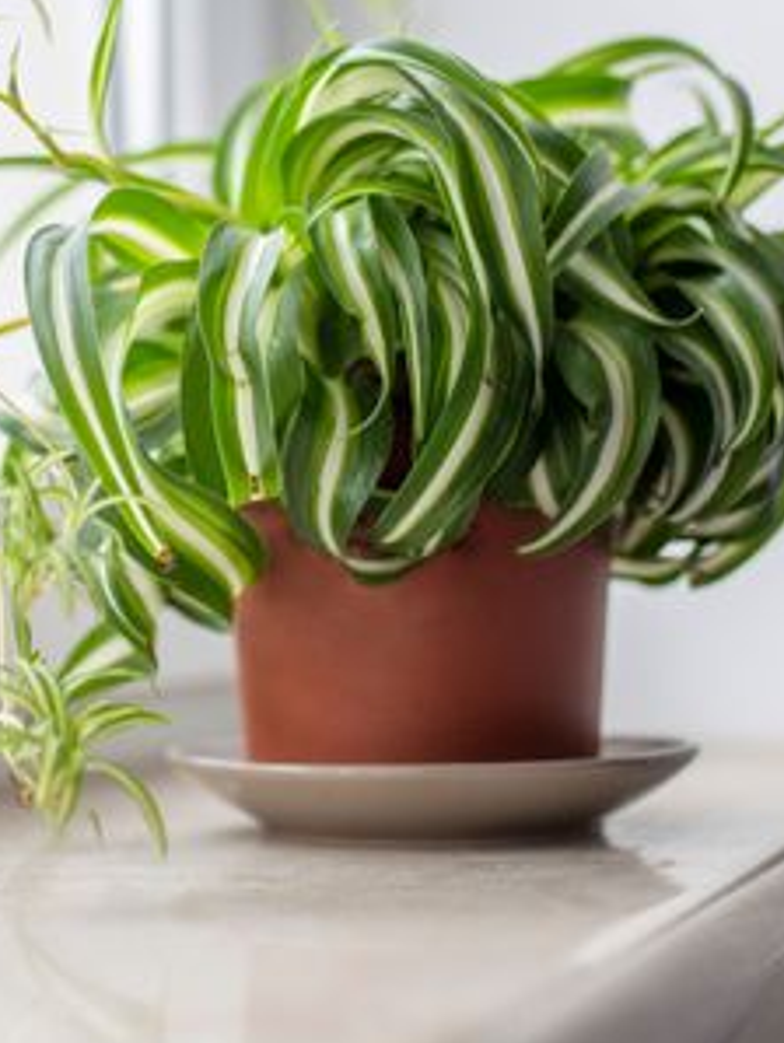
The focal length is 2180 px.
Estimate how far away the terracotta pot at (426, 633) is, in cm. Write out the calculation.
Edges: (234, 635), (606, 635)
Real span: about 13.6 cm
Apparent span = 606 - 234 = 372 px
Depth = focal length * real span / apparent span = 2180 * 13.6 / 372 = 79.7 cm
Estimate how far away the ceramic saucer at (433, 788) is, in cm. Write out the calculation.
Edges: (180, 768), (699, 748)
Real span: about 18.3 cm
Apparent span = sqrt((699 - 180)^2 + (768 - 748)^2) = 519 px
Depth = focal length * real span / apparent span = 2180 * 18.3 / 519 = 76.9 cm
